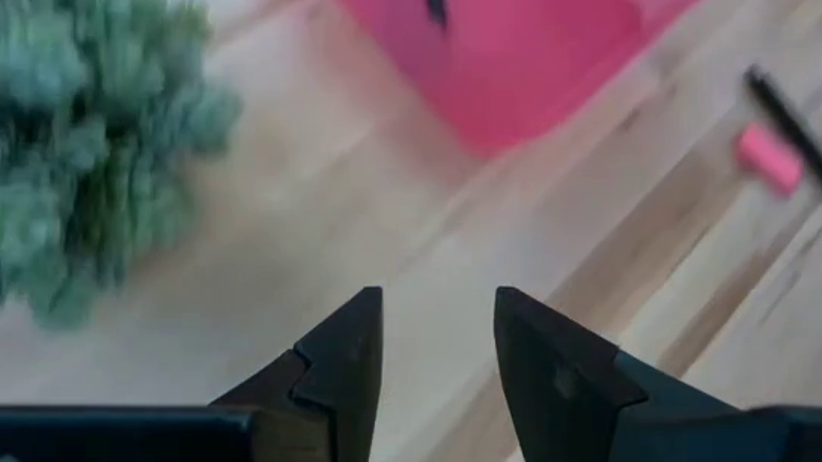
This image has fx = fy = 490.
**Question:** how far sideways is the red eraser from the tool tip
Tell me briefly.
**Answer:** For the red eraser: 23.0 cm right.

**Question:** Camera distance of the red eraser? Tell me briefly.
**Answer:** Close to 31.8 cm.

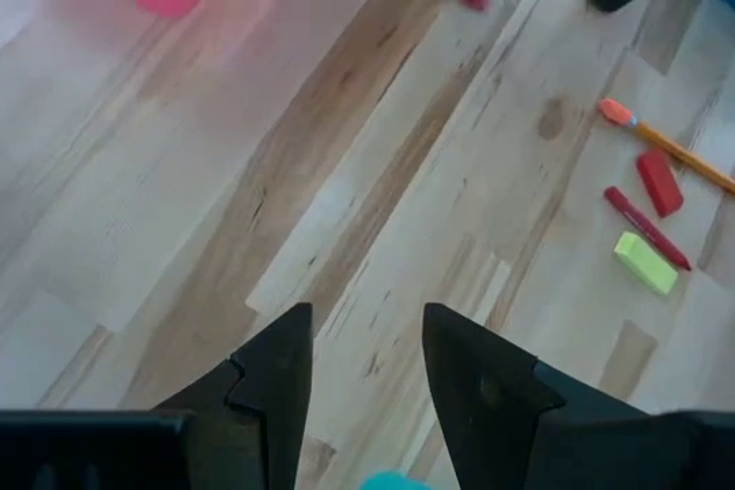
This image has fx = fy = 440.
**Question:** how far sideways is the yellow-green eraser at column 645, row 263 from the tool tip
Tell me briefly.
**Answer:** For the yellow-green eraser at column 645, row 263: 21.1 cm right.

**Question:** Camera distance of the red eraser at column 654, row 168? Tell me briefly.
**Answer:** Close to 32.3 cm.

